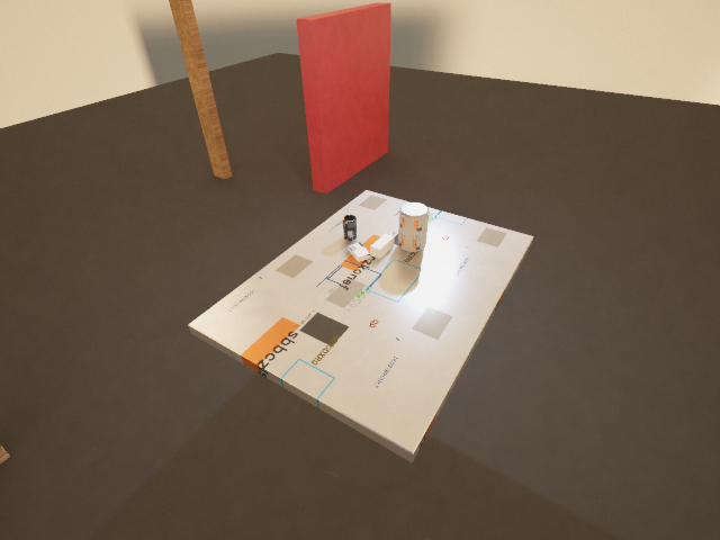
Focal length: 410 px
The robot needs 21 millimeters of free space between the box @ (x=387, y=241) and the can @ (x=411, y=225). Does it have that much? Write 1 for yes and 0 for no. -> 0
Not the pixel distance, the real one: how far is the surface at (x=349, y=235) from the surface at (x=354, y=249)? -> 63 millimeters
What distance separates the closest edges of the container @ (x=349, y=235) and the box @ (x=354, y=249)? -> 36 millimeters
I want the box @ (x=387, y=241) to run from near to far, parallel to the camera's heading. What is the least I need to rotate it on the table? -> 36 deg
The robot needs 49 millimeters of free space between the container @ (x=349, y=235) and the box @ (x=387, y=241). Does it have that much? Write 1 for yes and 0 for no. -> 1
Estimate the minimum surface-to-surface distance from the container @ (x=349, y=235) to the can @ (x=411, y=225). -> 115 millimeters
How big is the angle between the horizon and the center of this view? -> 38 deg
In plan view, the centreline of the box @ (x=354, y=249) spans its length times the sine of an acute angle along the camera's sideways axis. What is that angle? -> 25 deg
